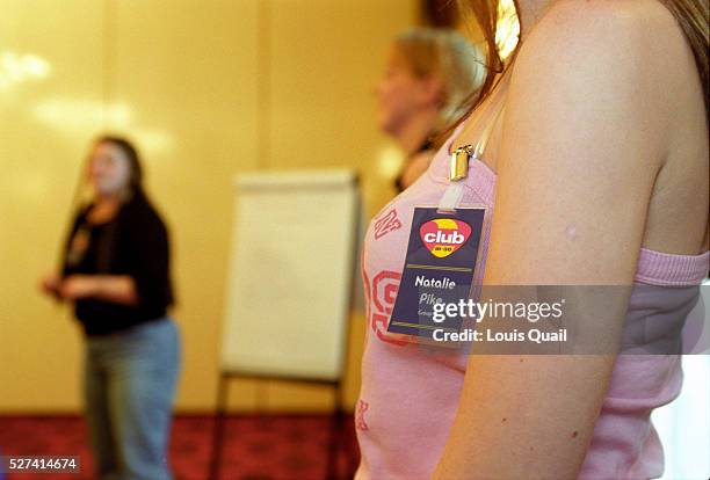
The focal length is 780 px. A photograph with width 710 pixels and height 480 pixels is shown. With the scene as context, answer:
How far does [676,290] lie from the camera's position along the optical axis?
0.56 m

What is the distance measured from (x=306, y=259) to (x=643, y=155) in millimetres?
2627

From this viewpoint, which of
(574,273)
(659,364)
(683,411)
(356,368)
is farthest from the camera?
(356,368)

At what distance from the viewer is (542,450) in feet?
1.55

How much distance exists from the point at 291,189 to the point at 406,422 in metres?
2.56

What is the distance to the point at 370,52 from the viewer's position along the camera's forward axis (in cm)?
509

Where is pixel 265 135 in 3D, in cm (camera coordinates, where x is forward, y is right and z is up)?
(510, -59, 69)

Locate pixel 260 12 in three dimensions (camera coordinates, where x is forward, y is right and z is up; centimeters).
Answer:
(502, -61, 148)

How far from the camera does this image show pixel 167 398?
8.74 feet

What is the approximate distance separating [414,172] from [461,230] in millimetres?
1099

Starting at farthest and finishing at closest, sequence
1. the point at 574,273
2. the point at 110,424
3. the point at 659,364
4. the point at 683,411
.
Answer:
the point at 110,424, the point at 683,411, the point at 659,364, the point at 574,273

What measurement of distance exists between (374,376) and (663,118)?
0.30 metres

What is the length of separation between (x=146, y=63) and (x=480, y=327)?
14.0 feet

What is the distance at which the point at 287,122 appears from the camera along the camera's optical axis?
510 centimetres

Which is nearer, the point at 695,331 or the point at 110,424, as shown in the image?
the point at 695,331

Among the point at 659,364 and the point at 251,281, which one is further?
the point at 251,281

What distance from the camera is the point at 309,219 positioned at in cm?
309

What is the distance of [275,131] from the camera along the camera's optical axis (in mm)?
5098

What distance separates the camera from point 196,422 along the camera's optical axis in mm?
4777

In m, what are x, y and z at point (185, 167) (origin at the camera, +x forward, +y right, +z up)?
(4.93, -1.08, 0.46)

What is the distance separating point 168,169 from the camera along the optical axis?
491cm

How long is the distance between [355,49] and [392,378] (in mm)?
4672

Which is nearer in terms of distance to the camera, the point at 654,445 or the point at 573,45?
the point at 573,45
